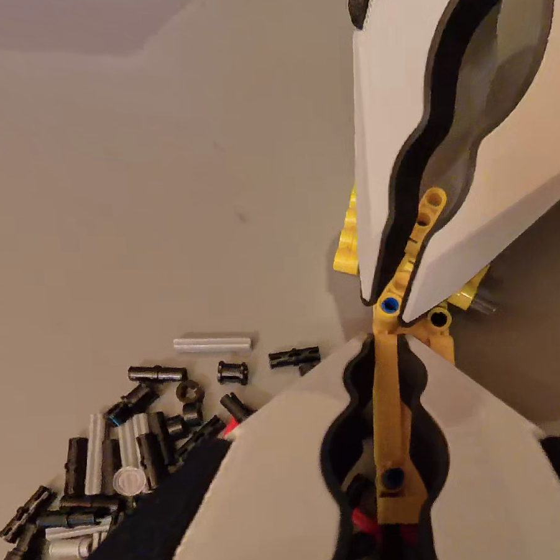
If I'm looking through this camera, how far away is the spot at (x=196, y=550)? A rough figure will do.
0.07 metres
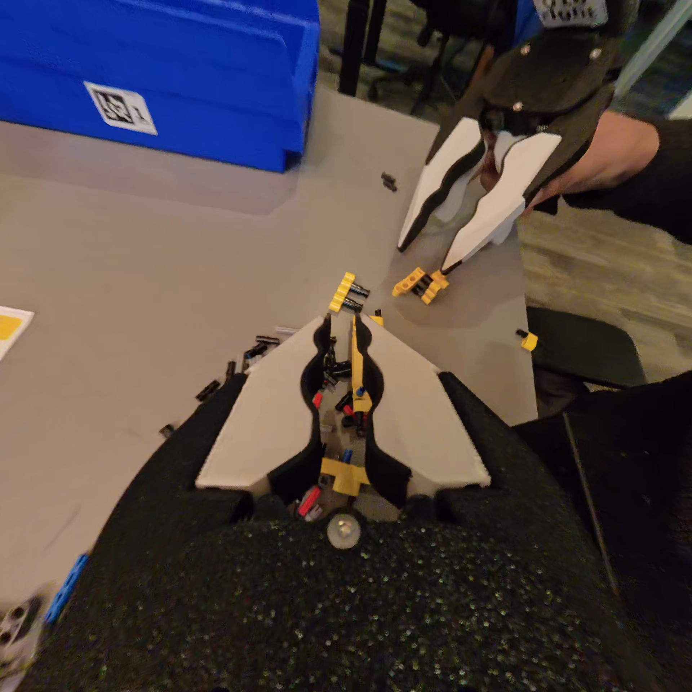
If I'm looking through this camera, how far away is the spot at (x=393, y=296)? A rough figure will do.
0.25 metres
